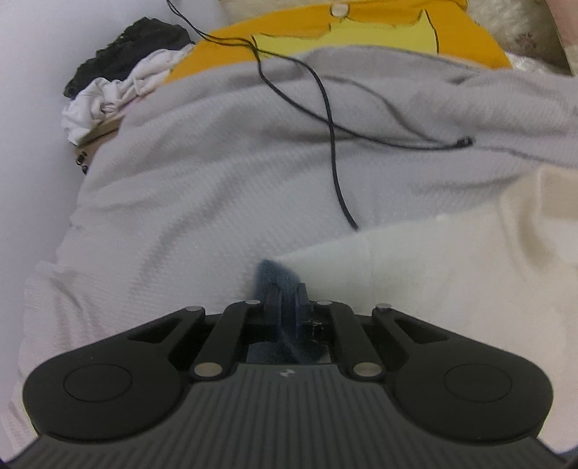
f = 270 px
[request] Need depth of the yellow cushion at (346,39) from the camera.
[reply] 33.5 centimeters
[request] distance camera the surface at (488,234)
[reply] 16.8 centimeters
[request] How far into the scene is the grey bedspread at (216,188), counting from the camera?
[reply] 26.3 centimeters
[request] Quick one: depth of the sweater at (415,267)?
[reply] 16.4 centimeters
